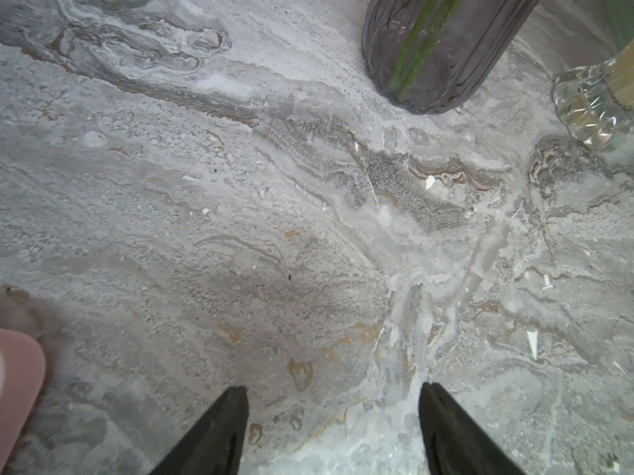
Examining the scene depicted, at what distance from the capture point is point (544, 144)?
0.23 metres

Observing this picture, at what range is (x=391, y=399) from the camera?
0.15m

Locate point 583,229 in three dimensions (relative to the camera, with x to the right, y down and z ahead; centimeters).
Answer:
(23.3, -0.6, 21.7)

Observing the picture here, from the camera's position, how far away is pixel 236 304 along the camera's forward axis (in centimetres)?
14.6

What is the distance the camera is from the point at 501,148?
22.1 centimetres

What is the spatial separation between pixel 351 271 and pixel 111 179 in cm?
14.0

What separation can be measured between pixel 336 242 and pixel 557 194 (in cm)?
21.1

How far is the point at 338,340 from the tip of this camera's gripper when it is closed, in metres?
0.06

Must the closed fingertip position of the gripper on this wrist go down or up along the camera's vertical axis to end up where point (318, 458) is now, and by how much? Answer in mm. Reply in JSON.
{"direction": "down", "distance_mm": 53}

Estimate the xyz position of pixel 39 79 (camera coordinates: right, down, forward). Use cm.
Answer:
(-15.1, -8.2, 15.8)

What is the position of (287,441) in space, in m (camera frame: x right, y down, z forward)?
(-0.014, 0.095, 0.132)

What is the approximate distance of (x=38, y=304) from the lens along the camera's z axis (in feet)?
0.42

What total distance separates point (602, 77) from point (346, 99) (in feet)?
0.81

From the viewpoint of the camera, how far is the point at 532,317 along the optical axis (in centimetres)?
18.2

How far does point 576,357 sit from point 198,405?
25.2cm

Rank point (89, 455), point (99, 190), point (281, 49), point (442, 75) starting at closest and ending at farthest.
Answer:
point (89, 455) → point (99, 190) → point (442, 75) → point (281, 49)

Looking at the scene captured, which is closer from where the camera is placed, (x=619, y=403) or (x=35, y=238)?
(x=35, y=238)

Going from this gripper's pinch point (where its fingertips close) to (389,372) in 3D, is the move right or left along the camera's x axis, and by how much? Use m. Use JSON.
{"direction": "right", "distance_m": 0.036}

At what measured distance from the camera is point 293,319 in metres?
0.15

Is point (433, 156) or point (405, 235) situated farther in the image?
point (433, 156)

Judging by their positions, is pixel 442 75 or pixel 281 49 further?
pixel 281 49

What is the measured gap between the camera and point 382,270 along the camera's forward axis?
0.552 ft

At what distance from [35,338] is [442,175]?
249 mm

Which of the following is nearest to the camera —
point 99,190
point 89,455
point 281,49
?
point 89,455

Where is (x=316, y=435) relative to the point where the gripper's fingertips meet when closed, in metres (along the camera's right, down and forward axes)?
(-0.006, 0.043, 0.041)

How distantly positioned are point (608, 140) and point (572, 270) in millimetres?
142

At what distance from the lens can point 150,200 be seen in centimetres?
15.2
